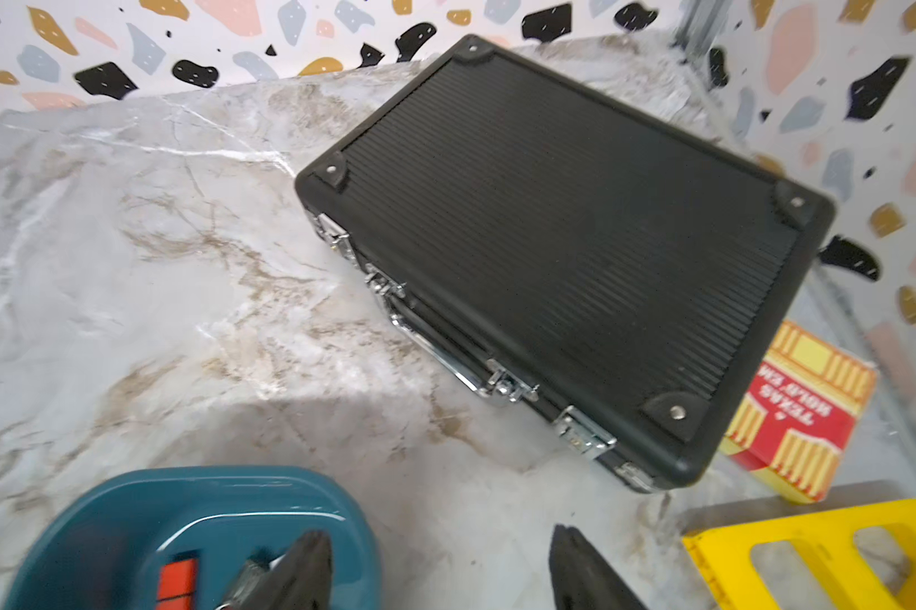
Side to side, the width of the black case is about 28.9 cm.
Taking depth into account, the yellow triangle located at [844, 568] and the red drive located at [175, 604] are 35.1 cm apart.
